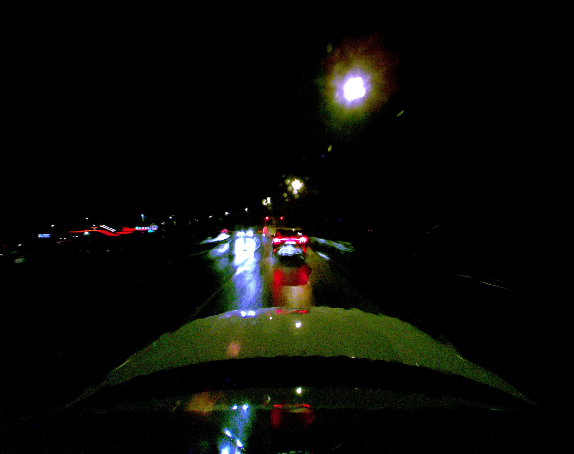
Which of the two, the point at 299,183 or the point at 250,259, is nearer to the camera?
the point at 250,259

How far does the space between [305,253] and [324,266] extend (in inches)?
57.0

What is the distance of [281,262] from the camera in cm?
935

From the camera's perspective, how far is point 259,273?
710 cm

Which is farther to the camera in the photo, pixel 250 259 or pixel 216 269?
pixel 250 259

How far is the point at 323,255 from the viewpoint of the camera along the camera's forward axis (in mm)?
11348

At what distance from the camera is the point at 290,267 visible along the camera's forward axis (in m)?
7.91

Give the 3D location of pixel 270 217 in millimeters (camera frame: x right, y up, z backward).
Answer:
(-2601, 1030, -27195)

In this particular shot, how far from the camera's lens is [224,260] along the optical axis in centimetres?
1022

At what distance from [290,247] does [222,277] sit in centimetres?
372

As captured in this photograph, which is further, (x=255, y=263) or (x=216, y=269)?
(x=255, y=263)

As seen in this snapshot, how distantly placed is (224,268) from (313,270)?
3.38 metres

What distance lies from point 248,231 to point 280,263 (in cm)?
2655

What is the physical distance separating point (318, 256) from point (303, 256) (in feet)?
5.48

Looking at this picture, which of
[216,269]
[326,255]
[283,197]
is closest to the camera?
[216,269]

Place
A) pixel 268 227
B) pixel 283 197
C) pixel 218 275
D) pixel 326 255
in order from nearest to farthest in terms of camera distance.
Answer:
1. pixel 218 275
2. pixel 326 255
3. pixel 268 227
4. pixel 283 197

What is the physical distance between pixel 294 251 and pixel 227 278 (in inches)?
144

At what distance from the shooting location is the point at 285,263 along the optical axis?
29.1ft

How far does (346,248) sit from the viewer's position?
948 centimetres

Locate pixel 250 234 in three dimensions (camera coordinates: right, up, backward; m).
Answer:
(-6.59, -1.47, -35.10)

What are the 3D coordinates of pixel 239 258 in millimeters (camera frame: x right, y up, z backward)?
(-2634, -1624, -10902)

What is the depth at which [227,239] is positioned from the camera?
28.5 meters

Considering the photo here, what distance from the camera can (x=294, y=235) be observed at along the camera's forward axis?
32.0 feet
